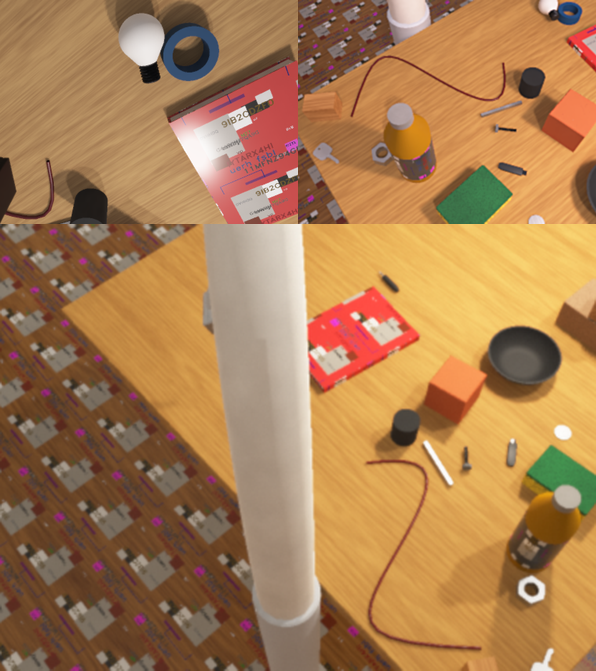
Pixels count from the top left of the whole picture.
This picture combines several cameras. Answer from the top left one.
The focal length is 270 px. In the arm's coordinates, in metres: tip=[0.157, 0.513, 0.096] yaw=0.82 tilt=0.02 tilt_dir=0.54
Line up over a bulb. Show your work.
Bulb: pixel (143, 44)
Spot straight below the gripper: (136, 55)
Error right in the image ≈ 0.005 m
Error up in the image ≈ 0.009 m
Image right, in the arm's axes = (cos(yaw), sin(yaw)) = (cos(0.82), sin(0.82)) = (0.682, 0.731)
Image up, in the arm's axes = (-sin(yaw), cos(yaw)) = (-0.731, 0.682)
Move = error right · image right + error up · image up = 0.005 · (0.682, 0.731) + 0.009 · (-0.731, 0.682) = (-0.003, 0.010) m
Target = tip + move = (0.157, 0.513) + (-0.003, 0.010) = (0.154, 0.523) m
Length of the move = √((-0.003)² + 0.010²) = 0.010 m
Already lined up (within 0.02 m)? 0.010 < 0.02, so yes
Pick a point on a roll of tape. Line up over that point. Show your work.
Roll of tape: pixel (203, 60)
Spot straight below the gripper: (136, 55)
Error right in the image ≈ 0.063 m
Error up in the image ≈ -0.013 m
Image right, in the arm's axes = (cos(yaw), sin(yaw)) = (cos(0.82), sin(0.82)) = (0.682, 0.731)
Image up, in the arm's axes = (-sin(yaw), cos(yaw)) = (-0.731, 0.682)
Move = error right · image right + error up · image up = 0.063 · (0.682, 0.731) + (-0.013) · (-0.731, 0.682) = (0.052, 0.037) m
Target = tip + move = (0.157, 0.513) + (0.052, 0.037) = (0.209, 0.550) m
Length of the move = √(0.052² + 0.037²) = 0.064 m
Already lined up (within 0.02 m)? 0.064 ≥ 0.02, so no
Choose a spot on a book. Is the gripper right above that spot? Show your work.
Book: pixel (253, 145)
Spot straight below the gripper: (136, 55)
Error right in the image ≈ 0.123 m
Error up in the image ≈ -0.104 m
Image right, in the arm's axes = (cos(yaw), sin(yaw)) = (cos(0.82), sin(0.82)) = (0.682, 0.731)
Image up, in the arm's axes = (-sin(yaw), cos(yaw)) = (-0.731, 0.682)
Move = error right · image right + error up · image up = 0.123 · (0.682, 0.731) + (-0.104) · (-0.731, 0.682) = (0.160, 0.019) m
Target = tip + move = (0.157, 0.513) + (0.160, 0.019) = (0.317, 0.532) m
Length of the move = √(0.160² + 0.019²) = 0.161 m
Lined up (within 0.02 m)? 0.161 ≥ 0.02, so no
